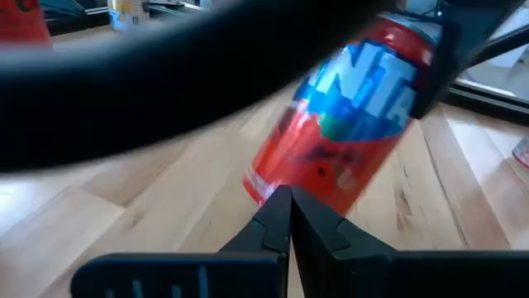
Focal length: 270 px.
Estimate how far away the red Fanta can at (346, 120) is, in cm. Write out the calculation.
Actual size ≈ 5.8 cm
Edge pixels: (298, 87), (390, 151)
Size in pixels = √((390 − 298)² + (151 − 87)²) = 112 px
Distance from the camera = focal length × actual size ÷ size in pixels = 270 × 5.8 ÷ 112 = 14.0 cm
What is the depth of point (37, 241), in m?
0.143
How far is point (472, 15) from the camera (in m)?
0.091
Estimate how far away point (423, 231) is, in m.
0.200
